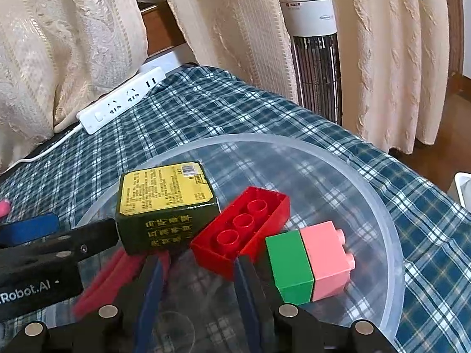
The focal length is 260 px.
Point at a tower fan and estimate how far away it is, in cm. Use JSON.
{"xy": [308, 13], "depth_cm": 38.2}
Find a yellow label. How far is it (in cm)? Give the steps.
Location: (176, 185)
Edges: (121, 195), (206, 180)
Span in the image = sqrt((206 - 121)**2 + (195 - 180)**2) = 86 px
True span ~ 5.9 cm
Depth = focal length * true span / span in the image = 260 * 5.9 / 86 = 17.8 cm
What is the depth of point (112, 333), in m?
0.070
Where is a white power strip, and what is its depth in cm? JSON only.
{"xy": [130, 92], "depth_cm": 44.1}
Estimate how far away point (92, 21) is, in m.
0.312
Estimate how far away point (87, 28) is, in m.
0.317
